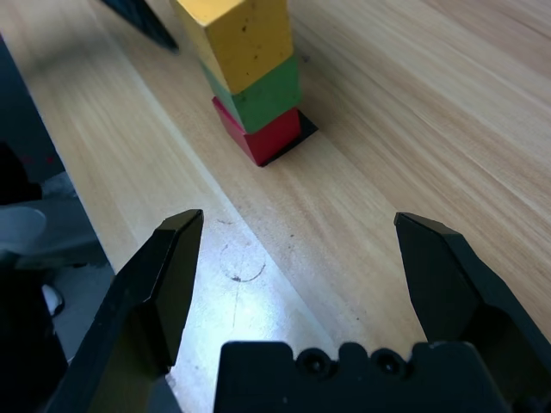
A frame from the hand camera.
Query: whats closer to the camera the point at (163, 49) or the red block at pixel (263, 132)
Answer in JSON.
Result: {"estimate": "red block at pixel (263, 132)"}
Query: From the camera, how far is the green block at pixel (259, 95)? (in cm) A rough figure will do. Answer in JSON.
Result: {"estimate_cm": 18}
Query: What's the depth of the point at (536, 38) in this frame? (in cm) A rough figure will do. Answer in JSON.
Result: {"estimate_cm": 23}
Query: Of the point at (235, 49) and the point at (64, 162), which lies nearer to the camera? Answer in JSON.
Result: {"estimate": "point at (235, 49)"}
